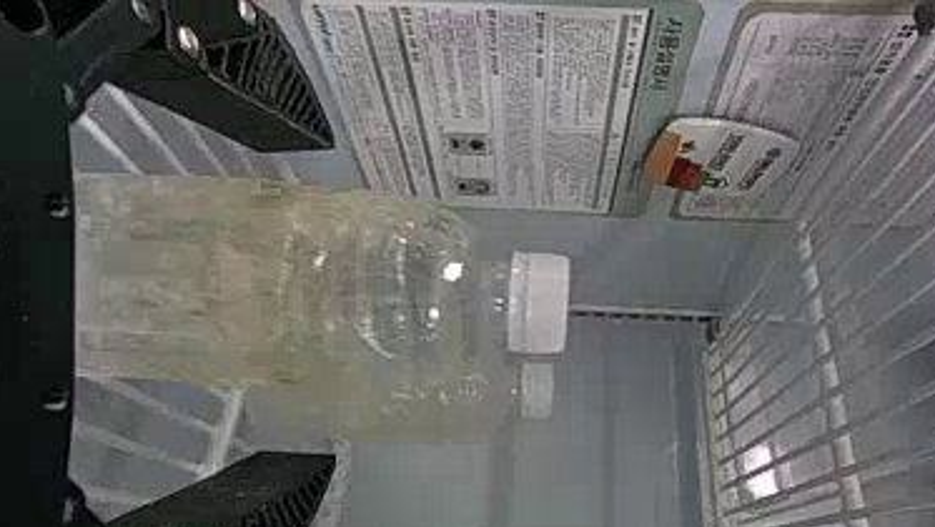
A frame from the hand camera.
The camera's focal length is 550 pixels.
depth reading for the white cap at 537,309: 15.7 cm
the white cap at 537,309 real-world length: 2.9 cm
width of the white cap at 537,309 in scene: 1.7 cm
